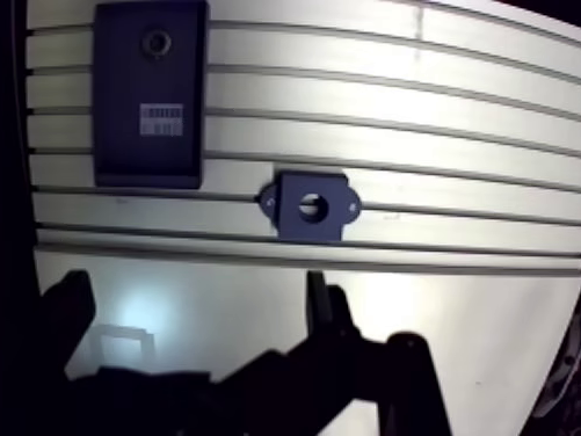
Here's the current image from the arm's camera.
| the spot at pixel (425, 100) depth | 19 inches |
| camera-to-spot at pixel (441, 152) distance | 20 inches |
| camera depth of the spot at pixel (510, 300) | 23 inches |
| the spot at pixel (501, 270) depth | 22 inches |
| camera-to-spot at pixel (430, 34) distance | 18 inches |
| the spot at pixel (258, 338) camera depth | 23 inches |
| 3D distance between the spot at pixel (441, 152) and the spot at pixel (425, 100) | 3 inches |
